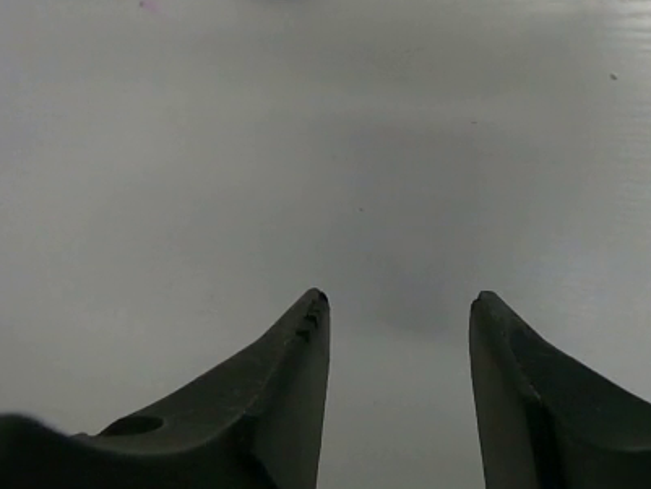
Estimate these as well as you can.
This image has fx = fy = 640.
When the spot at (161,445) and the spot at (138,108) are compared by distance to the camera, the closer is the spot at (161,445).
Relative to the camera, the spot at (362,439) sits at a depth of 314 mm.
Looking through the camera, the spot at (59,317) is about 360 mm away.
The depth of the spot at (15,252) is 357 mm.
From the viewpoint of this photo, the spot at (47,44) is 309 mm away.
Measured point to point, the spot at (161,445) and the spot at (138,108) are 259 mm apart.
In this image, the depth of the spot at (77,281) is roughly 348 mm.
